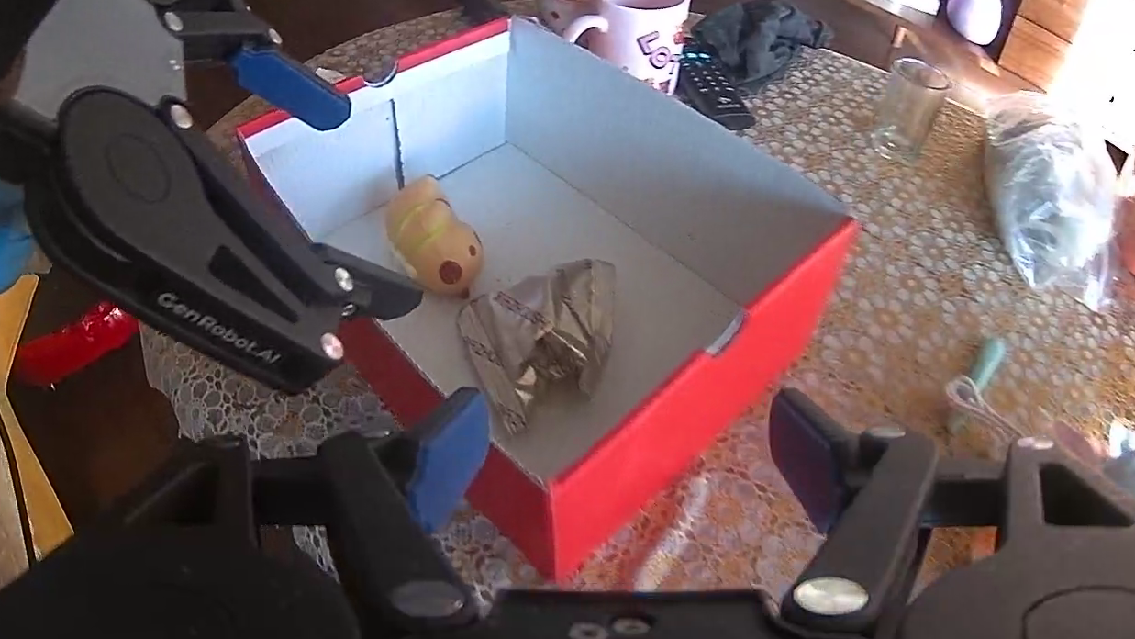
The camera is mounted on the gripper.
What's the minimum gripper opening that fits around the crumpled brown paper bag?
0.081 m.
